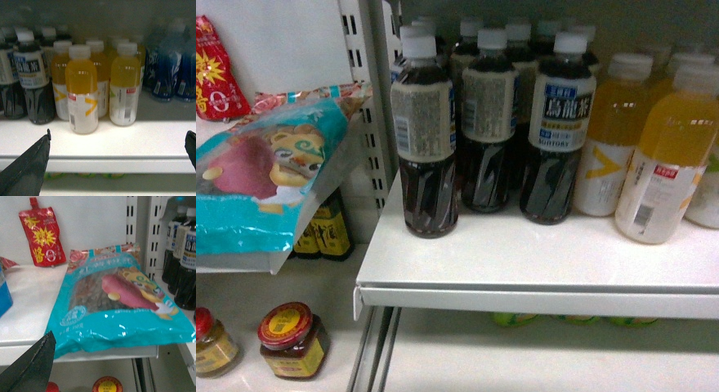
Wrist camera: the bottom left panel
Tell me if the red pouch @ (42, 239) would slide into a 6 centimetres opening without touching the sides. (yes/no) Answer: no
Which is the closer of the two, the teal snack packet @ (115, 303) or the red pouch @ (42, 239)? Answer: the teal snack packet
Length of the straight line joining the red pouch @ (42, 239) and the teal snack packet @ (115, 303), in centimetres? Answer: ~34.4 centimetres
